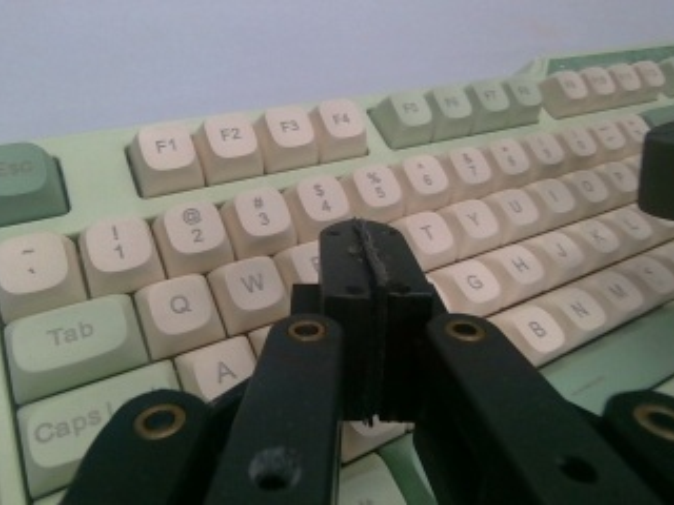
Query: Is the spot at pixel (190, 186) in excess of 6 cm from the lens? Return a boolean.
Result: True
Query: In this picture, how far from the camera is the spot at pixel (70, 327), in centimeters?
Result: Approximately 9.4 cm
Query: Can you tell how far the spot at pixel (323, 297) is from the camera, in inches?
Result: Approximately 3.1 in
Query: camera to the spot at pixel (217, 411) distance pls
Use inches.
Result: Approximately 2.5 in
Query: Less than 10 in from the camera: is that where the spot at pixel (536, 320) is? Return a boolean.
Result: True
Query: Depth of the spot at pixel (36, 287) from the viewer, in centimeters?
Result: Approximately 9.5 cm
